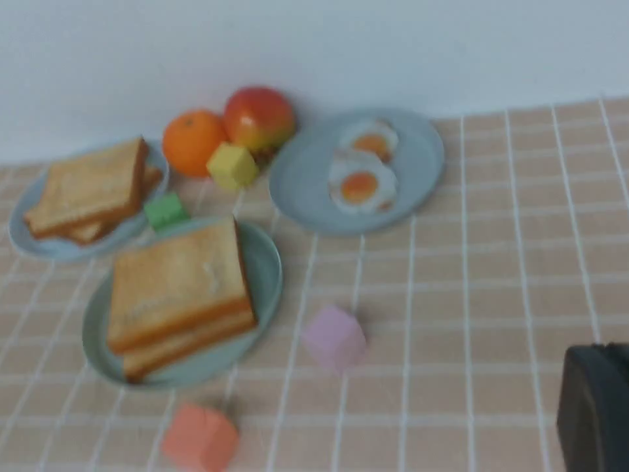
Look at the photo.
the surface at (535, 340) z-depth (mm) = 444
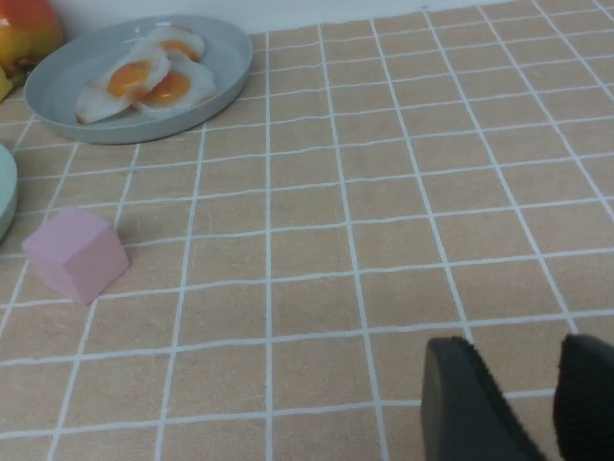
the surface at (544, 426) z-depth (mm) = 241
